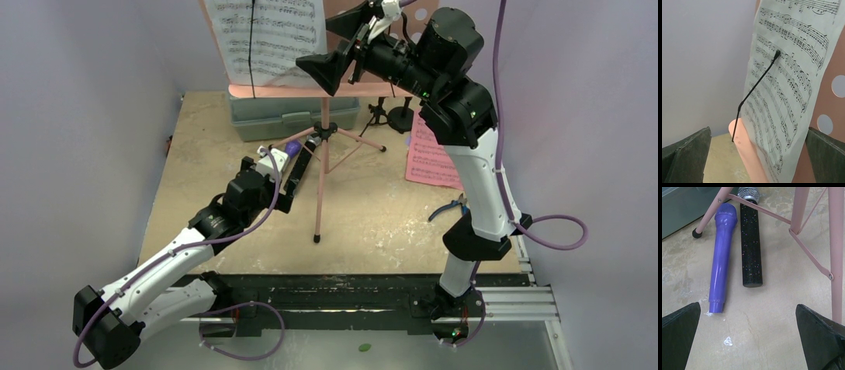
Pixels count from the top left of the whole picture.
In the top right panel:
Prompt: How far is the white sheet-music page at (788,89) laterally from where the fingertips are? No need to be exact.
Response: 4 cm to the right

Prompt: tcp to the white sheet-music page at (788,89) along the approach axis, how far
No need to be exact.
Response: 6 cm

